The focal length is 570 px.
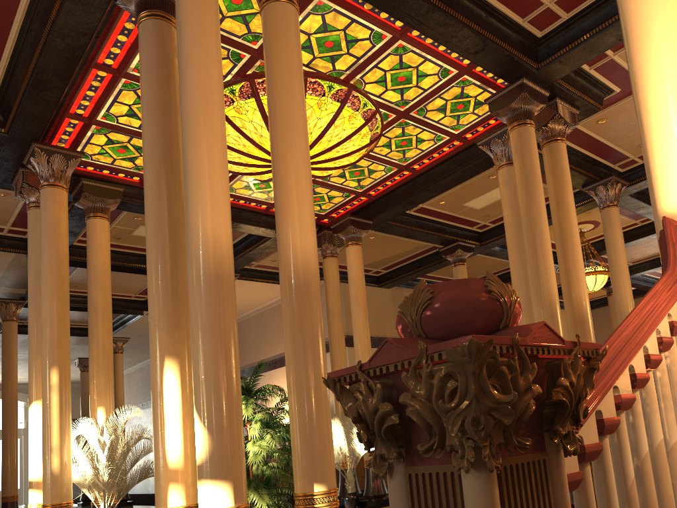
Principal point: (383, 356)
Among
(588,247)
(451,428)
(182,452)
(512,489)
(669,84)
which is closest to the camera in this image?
(451,428)

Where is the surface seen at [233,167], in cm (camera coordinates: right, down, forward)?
(-243, -300, 911)

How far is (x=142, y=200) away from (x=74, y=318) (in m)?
10.0

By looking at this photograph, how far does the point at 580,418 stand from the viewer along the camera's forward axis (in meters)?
1.28

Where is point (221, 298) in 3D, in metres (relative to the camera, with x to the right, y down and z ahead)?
(-1.23, -0.43, 4.31)

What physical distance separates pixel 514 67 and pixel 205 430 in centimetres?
622

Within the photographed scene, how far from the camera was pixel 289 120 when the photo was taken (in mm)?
5085

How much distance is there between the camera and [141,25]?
5326mm

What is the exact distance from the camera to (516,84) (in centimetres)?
780

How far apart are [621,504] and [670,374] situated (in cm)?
66

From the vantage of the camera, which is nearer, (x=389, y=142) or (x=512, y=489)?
(x=512, y=489)

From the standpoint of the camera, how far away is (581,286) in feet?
26.8

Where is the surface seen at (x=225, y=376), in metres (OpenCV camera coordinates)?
(-1.16, 0.14, 4.23)

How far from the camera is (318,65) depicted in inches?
295

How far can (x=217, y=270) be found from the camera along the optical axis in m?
4.34

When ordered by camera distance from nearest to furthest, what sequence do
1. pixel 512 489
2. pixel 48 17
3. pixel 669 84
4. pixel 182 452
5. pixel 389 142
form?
pixel 512 489 < pixel 669 84 < pixel 182 452 < pixel 48 17 < pixel 389 142

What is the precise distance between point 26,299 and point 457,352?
16936 mm

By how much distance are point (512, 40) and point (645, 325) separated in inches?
258

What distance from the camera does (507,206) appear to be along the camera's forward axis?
9026 millimetres

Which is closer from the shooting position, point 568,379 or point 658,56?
point 568,379

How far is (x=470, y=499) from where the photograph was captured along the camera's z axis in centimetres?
112

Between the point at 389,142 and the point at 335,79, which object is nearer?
the point at 335,79

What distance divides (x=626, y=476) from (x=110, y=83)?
8055 mm
